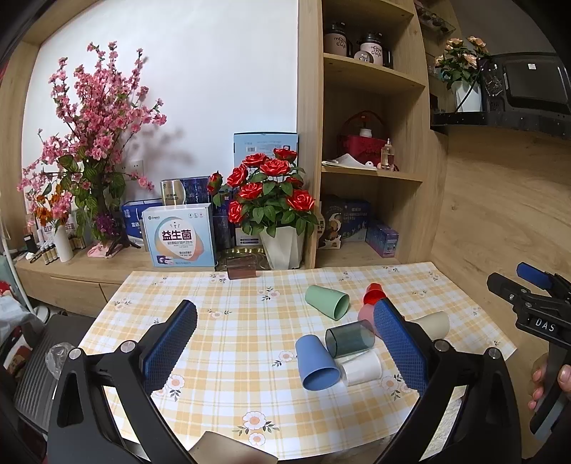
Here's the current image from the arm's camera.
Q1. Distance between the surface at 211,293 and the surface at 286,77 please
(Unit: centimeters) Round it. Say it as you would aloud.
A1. ninety-seven centimetres

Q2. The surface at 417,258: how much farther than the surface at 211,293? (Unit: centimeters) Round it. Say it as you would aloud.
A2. nineteen centimetres

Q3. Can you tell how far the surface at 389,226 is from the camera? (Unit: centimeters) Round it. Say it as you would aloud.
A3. ninety-five centimetres

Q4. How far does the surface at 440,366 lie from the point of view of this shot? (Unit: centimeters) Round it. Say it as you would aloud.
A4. five centimetres

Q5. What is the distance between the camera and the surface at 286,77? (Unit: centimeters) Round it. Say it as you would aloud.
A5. eighty-three centimetres

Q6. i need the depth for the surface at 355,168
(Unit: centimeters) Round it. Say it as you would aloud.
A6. sixty-three centimetres

